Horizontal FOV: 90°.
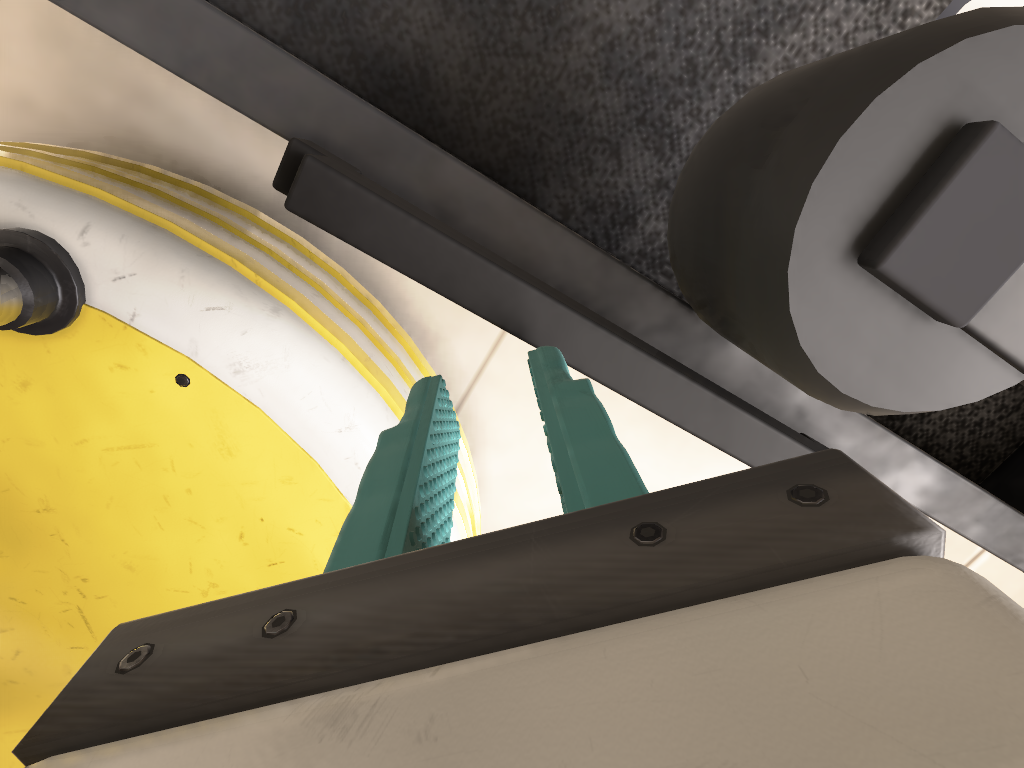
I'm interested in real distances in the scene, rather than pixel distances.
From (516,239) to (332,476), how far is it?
6.37 inches

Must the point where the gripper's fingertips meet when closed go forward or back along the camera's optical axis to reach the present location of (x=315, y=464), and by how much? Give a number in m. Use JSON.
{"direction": "forward", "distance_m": 0.090}

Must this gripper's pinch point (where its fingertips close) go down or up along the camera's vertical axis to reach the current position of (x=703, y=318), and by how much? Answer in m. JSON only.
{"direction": "up", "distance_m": 0.030}

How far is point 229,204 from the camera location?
0.337m

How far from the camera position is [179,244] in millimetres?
253

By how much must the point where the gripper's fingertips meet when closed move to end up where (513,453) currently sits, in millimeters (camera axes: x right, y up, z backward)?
(8, -65, -323)

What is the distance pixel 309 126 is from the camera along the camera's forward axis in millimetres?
199

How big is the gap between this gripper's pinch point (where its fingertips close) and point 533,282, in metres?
0.045

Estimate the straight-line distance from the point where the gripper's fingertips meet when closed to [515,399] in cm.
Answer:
30.1

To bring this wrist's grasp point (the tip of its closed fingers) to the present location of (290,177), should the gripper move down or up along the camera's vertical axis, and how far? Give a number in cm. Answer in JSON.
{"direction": "up", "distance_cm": 7.8}

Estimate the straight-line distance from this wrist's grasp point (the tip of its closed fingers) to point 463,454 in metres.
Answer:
0.236

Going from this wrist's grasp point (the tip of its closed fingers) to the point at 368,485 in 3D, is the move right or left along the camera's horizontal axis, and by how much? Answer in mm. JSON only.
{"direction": "left", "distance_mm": 26}

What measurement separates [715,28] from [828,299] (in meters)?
0.216

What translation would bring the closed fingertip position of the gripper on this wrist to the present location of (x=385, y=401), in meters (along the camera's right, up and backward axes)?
(-0.066, -0.007, -0.111)

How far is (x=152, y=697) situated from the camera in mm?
63

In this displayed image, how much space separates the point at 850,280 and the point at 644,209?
186 millimetres

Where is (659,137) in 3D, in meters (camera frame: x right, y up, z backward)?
(0.085, 0.141, -0.296)

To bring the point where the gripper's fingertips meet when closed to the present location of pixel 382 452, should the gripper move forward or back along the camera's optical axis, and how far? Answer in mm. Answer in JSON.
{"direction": "back", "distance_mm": 51}

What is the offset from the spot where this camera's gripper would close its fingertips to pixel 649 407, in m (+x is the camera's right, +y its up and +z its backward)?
(0.062, -0.006, -0.021)

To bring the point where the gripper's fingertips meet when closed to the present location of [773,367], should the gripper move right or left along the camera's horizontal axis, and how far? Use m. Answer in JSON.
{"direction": "right", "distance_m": 0.091}
